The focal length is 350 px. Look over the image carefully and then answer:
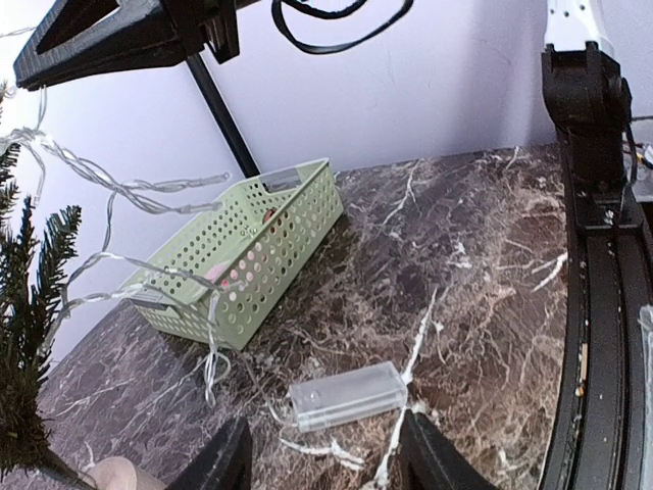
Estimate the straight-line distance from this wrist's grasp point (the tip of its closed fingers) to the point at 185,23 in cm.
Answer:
15.0

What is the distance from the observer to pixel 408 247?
37.4cm

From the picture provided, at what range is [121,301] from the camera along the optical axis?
60.9 centimetres

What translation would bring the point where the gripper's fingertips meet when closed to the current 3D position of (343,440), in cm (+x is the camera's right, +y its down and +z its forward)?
(1.5, 7.9, 12.2)

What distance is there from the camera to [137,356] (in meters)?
0.415

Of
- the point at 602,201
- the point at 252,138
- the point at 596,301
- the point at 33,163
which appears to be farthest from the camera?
the point at 252,138

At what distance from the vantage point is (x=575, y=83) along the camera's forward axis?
0.232 m

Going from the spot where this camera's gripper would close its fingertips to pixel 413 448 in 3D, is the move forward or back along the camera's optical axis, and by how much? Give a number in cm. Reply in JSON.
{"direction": "back", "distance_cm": 1.8}

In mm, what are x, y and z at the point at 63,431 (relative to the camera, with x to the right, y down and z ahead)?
(-333, 242, 330)

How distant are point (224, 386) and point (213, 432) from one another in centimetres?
5.2

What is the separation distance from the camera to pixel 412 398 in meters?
0.221

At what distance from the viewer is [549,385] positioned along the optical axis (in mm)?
178

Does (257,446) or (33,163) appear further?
(33,163)

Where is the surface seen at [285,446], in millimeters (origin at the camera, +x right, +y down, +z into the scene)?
(-24, 147, 228)

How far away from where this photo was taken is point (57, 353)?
529 mm

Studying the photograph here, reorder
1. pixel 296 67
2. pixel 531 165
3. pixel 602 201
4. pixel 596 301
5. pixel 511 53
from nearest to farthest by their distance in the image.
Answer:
pixel 596 301, pixel 602 201, pixel 531 165, pixel 511 53, pixel 296 67

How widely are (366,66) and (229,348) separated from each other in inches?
21.19

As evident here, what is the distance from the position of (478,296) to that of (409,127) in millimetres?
451

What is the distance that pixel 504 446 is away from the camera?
16.2 centimetres

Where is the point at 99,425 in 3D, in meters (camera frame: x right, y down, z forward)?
(-0.257, 0.210, 0.320)

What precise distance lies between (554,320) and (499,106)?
43.6 centimetres

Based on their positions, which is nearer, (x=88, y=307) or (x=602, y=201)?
(x=602, y=201)

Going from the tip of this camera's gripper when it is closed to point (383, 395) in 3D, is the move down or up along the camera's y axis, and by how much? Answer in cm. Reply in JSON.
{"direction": "down", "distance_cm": 4.9}

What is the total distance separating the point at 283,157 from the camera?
2.813 feet

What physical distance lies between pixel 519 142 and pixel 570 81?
0.315 metres

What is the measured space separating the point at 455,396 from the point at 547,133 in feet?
1.646

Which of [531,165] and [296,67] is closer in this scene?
[531,165]
